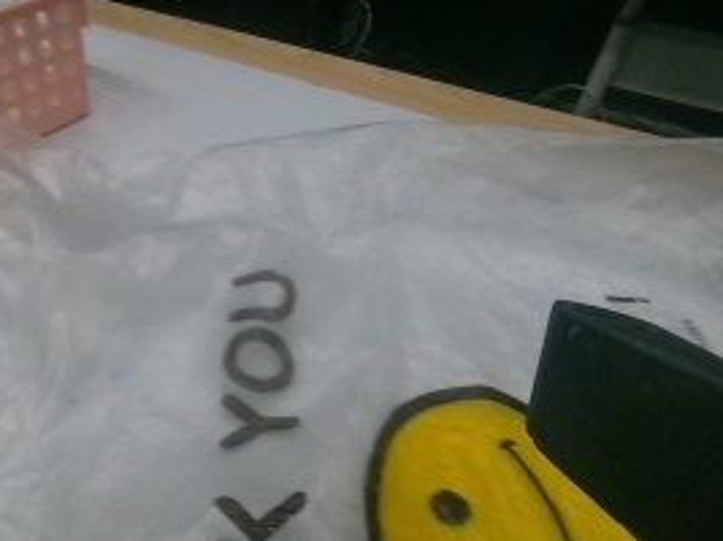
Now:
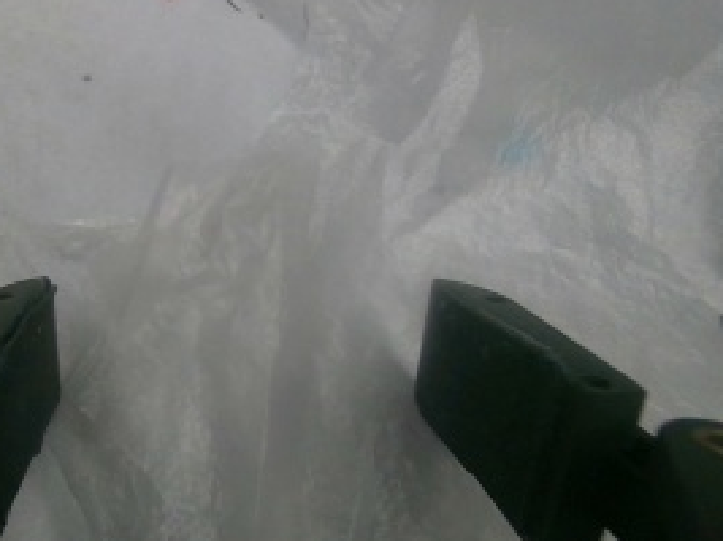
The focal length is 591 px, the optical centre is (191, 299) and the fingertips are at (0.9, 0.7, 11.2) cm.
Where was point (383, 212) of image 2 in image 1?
[32, 427]
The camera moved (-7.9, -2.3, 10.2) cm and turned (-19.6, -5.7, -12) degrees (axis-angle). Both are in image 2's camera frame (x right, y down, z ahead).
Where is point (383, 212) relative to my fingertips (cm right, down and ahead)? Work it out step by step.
Match in image 1: (32, 427)
Lens distortion: small
With the camera's turn undone = (32, 427) rotated by (19.6, 5.7, 12) degrees = (93, 194)
Parallax in x = 93 - 383 = -290 px
Pixels from centre = 93 - 191 = -98 px
Depth = (focal length * move right - pixels from centre * move ahead) / parallax = (591 * (-7.9) - (-98) * 10.2) / (-290) = (-4668.9 - (-999.6)) / (-290) = -3669.3 / (-290) = 12.7 cm
Right of the camera = (x - centre x) * depth / focal length = (383 - 191) * 12.7 / 591 = 4.1 cm
Down from the camera = (y - centre y) * depth / focal length = (212 - 299) * 12.7 / 591 = -1.9 cm
From the fingertips = (right, down, depth) - fingertips = (4.1, -1.9, 12.7) - (0.9, 0.7, 11.2) = (3.2, -2.6, 1.5) cm
Would the fingertips close on that exact spot? no
